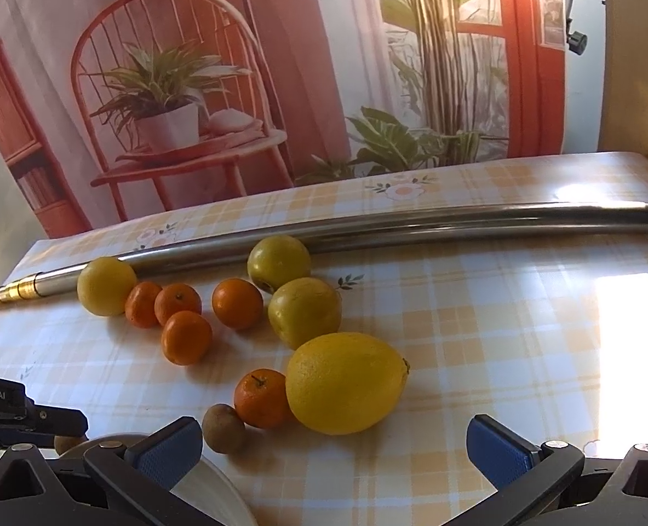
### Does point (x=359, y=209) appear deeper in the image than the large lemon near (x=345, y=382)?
Yes

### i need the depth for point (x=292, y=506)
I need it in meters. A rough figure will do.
Approximately 0.19 m

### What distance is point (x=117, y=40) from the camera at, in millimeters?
Approximately 610 mm

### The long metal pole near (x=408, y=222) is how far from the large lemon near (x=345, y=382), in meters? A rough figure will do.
Approximately 0.16 m

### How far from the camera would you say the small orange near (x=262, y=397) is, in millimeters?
Approximately 216 mm

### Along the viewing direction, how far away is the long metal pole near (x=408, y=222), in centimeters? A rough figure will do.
Approximately 32 cm

